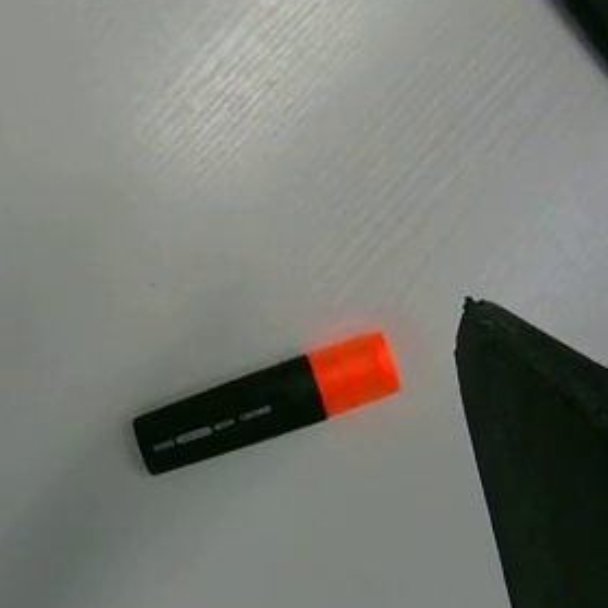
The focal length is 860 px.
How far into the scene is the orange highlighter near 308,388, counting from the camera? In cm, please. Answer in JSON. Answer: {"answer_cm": 33.1}
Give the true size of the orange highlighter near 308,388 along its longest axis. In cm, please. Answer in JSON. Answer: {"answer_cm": 10.3}
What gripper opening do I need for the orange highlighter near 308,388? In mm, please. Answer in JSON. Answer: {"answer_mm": 25}
